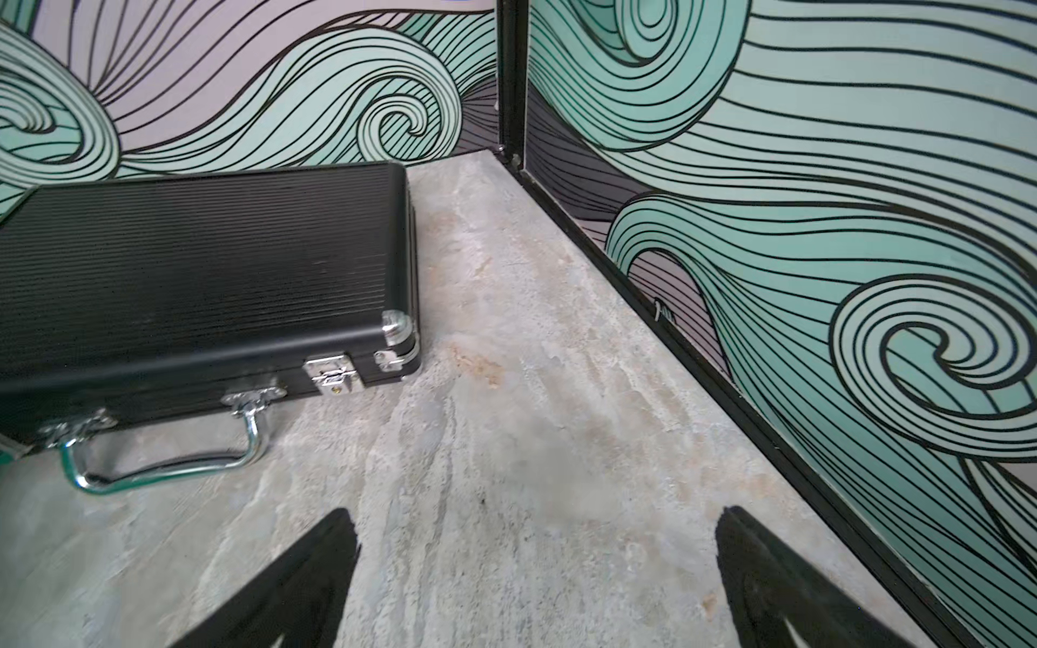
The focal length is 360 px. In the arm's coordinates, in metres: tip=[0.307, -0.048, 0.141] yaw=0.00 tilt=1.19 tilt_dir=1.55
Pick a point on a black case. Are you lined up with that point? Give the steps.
Black case: pixel (178, 289)
Where the gripper would land if it went straight down: (515, 596)
Gap right in the picture ~ -0.226 m
Gap up in the picture ~ 0.149 m
Picture right, in the arm's axes = (cos(yaw), sin(yaw)) = (cos(0.00), sin(0.00)) = (1.000, 0.000)
Picture up, in the arm's axes = (-sin(yaw), cos(yaw)) = (0.000, 1.000)
Move = gap right * picture right + gap up * picture up = -0.226 * (1.000, 0.000) + 0.149 * (0.000, 1.000) = (-0.226, 0.149) m
Target = tip + move = (0.307, -0.048) + (-0.226, 0.149) = (0.081, 0.101) m
Distance to move = sqrt((-0.226)**2 + 0.149**2) = 0.271 m
Lined up (within 0.02 m)? 0.271 >= 0.02, so no
